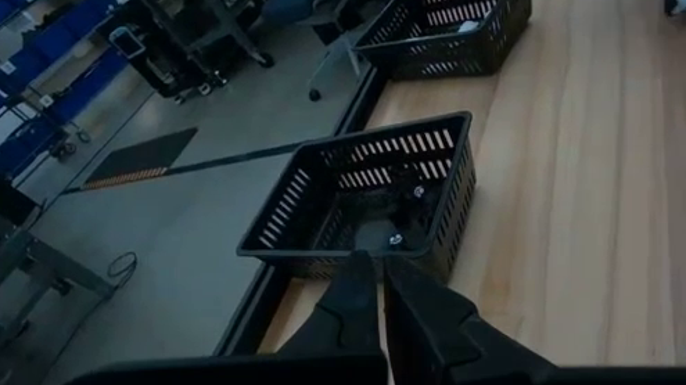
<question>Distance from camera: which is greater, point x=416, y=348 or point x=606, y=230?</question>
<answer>point x=606, y=230</answer>
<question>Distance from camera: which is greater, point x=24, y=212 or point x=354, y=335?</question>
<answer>point x=24, y=212</answer>
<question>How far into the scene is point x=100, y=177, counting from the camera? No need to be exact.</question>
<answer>about 13ft</answer>
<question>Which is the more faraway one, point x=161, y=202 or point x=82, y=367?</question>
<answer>point x=161, y=202</answer>
